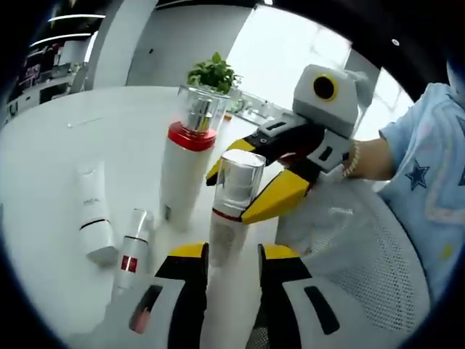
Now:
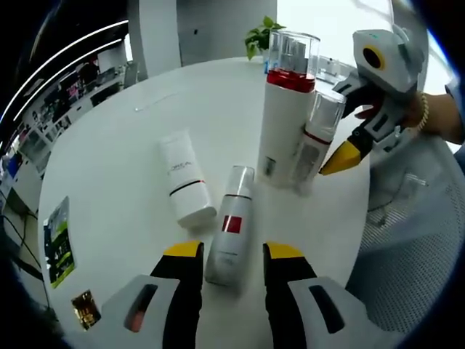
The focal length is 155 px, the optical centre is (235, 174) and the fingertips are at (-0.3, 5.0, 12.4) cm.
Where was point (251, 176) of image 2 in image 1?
[151, 220]
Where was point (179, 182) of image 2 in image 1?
[88, 218]
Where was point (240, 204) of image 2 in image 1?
[137, 246]
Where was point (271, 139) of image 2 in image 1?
[168, 190]
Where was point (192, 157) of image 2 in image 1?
[102, 194]
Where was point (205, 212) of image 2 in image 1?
[108, 250]
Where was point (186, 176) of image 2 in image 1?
[94, 213]
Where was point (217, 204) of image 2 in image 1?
[118, 244]
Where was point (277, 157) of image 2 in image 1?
[172, 206]
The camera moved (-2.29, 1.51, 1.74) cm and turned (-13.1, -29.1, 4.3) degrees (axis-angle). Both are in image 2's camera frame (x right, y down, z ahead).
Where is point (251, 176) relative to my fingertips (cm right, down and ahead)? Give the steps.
In image 1: (151, 220)
Lens distortion: too large to triangulate
Depth by eye ≈ 16.5 cm
Right of the camera = (x - centre x) × depth / focal length = (251 - 235) × 16.5 / 155 = 1.7 cm
Down from the camera = (y - centre y) × depth / focal length = (176 - 174) × 16.5 / 155 = 0.2 cm
Offset = (right, down, depth) - fingertips = (1.7, 0.2, 16.5) - (-0.3, 5.0, 12.4) = (2.0, -4.8, 4.1) cm
Between the fingers? no
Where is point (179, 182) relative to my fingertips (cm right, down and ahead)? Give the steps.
In image 1: (88, 218)
Lens distortion: too large to triangulate
Depth by eye ≈ 15.2 cm
Right of the camera ≈ -5.8 cm
Down from the camera ≈ 0.8 cm
Offset = (right, down, depth) - fingertips = (-5.8, 0.8, 15.2) - (-0.3, 5.0, 12.4) = (-5.5, -4.2, 2.8) cm
Between the fingers? no
